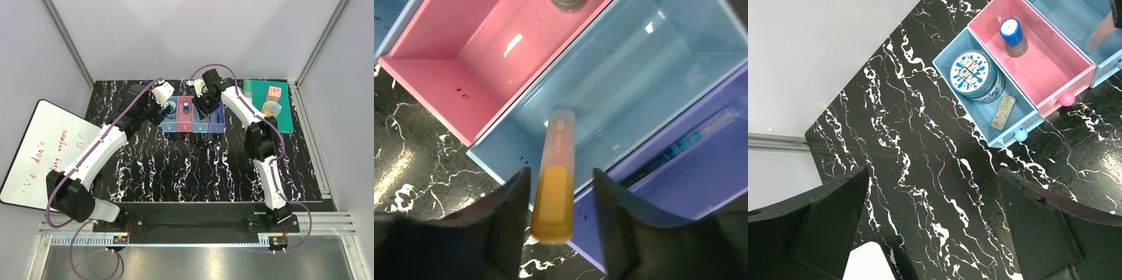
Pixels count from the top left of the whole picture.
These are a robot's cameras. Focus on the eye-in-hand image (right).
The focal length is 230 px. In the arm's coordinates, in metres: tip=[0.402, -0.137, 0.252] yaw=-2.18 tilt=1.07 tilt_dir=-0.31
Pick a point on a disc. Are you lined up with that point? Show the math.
Disc: at (976, 75)
Going straight down, the gripper lands at: (1007, 172)
Offset right in the picture ≈ -0.022 m
Offset up in the picture ≈ 0.135 m
Picture right, in the arm's axes = (cos(yaw), sin(yaw)) = (cos(-2.18), sin(-2.18)) = (-0.572, -0.820)
Picture up, in the arm's axes = (-sin(yaw), cos(yaw)) = (0.820, -0.572)
Move = offset right × picture right + offset up × picture up = -0.022 × (-0.572, -0.820) + 0.135 × (0.820, -0.572) = (0.123, -0.059) m
New position = tip + move = (0.402, -0.137) + (0.123, -0.059) = (0.525, -0.196) m
Length of the move = √(0.123² + (-0.059)²) = 0.136 m
Lined up (within 0.02 m)? 0.136 ≥ 0.02, so no
